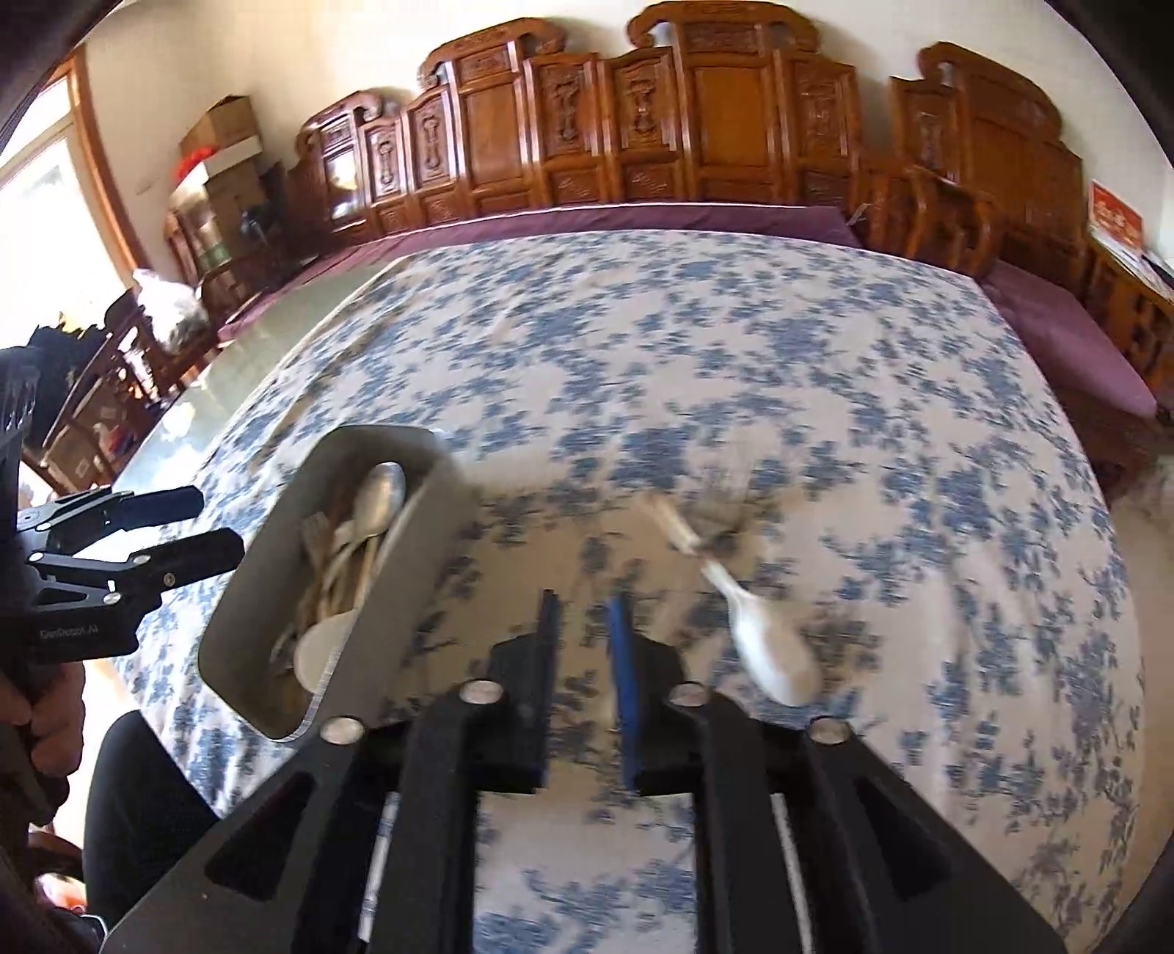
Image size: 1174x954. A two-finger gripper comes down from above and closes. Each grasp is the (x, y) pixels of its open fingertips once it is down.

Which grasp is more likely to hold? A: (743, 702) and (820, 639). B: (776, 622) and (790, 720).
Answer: A

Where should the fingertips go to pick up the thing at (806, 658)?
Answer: [[701, 613], [750, 578]]

